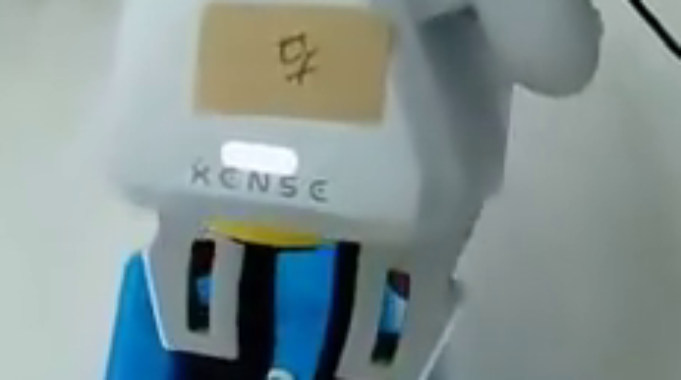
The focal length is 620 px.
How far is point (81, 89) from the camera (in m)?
0.434
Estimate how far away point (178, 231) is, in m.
0.161
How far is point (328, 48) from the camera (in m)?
0.078
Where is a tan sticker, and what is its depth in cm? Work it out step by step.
Location: (272, 60)
Opposite edges: (200, 55), (388, 67)
Span in the image = √((388 − 200)² + (67 − 55)²) = 188 px
Actual span ≈ 2.4 cm
Depth = focal length × actual span ÷ span in the image = 620 × 2.4 ÷ 188 = 7.9 cm
